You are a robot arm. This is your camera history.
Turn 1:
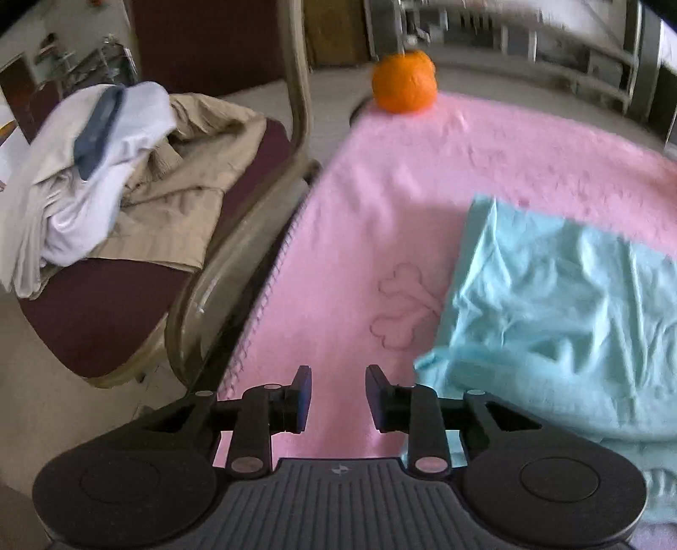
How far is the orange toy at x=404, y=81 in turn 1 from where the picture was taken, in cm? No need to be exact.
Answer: 35 cm
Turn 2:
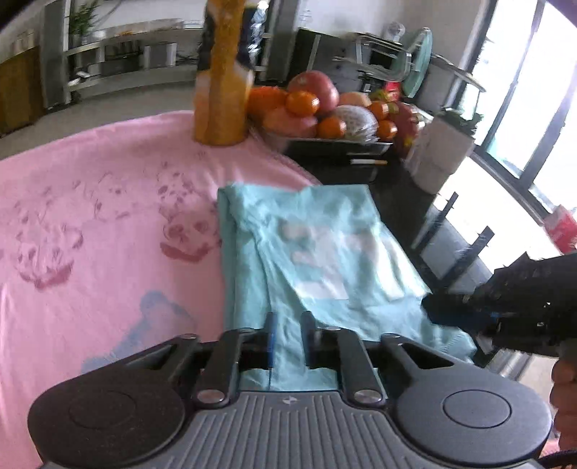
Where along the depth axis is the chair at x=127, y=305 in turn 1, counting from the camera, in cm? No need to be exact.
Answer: 21 cm
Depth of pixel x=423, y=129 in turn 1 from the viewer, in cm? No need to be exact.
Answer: 38 cm
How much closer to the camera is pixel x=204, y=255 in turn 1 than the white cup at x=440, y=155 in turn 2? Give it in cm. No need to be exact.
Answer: 14 cm
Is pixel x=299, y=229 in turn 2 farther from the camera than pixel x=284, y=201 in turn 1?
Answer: Nope
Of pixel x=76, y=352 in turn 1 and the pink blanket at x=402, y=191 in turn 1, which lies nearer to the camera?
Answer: Pixel x=76, y=352 in turn 1
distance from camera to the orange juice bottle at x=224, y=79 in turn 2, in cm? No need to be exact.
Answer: 31 cm
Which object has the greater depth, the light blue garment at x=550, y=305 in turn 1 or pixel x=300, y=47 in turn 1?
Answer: Pixel x=300, y=47 in turn 1
